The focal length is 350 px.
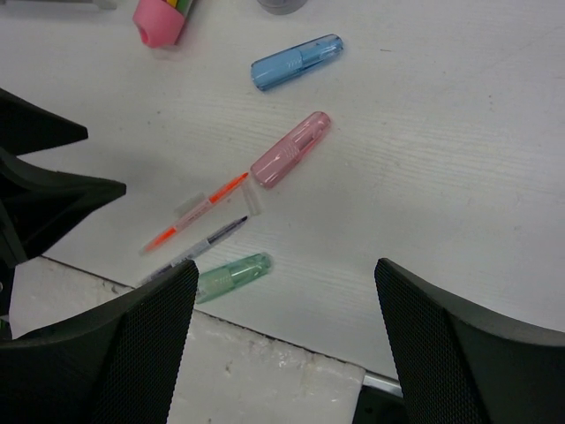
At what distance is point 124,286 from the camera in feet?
1.22

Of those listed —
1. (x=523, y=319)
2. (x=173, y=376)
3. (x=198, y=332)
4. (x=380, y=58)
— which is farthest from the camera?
(x=198, y=332)

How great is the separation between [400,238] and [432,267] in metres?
0.04

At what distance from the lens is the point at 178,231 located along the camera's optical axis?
35.2cm

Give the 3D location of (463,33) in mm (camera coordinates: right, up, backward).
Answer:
(142, 150, -279)

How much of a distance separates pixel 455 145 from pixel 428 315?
23.0 cm

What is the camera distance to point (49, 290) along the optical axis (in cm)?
39.2

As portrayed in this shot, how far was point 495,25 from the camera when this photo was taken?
0.895 feet

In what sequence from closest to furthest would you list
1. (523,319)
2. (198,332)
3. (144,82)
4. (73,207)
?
(73,207)
(523,319)
(198,332)
(144,82)

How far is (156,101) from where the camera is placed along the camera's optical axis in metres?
0.36

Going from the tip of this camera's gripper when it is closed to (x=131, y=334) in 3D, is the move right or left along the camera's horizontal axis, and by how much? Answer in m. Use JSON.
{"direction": "left", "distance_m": 0.038}

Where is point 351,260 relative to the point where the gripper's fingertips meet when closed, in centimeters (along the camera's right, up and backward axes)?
(5.6, -2.0, -15.6)

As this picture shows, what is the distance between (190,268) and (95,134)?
0.32 m

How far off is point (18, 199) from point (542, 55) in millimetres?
366

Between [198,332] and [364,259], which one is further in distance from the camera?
[198,332]

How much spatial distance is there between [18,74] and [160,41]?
0.715ft

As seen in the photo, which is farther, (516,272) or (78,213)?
(516,272)

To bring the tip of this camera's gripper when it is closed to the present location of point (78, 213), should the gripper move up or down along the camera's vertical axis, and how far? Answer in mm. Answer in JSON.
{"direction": "up", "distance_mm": 21}

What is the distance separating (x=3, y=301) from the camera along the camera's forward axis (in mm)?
407

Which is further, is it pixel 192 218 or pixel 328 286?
pixel 192 218

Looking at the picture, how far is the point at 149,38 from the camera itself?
1.064 feet

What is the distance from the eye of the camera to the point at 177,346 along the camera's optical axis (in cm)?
11.9

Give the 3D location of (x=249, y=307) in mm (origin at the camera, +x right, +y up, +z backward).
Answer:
(-38, -86, -332)

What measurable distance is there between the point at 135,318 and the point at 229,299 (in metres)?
0.26

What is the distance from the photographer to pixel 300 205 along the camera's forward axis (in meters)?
0.32

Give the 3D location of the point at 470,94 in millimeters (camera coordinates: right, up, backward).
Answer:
(147, 100, -278)

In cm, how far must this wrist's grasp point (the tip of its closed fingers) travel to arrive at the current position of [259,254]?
17.7
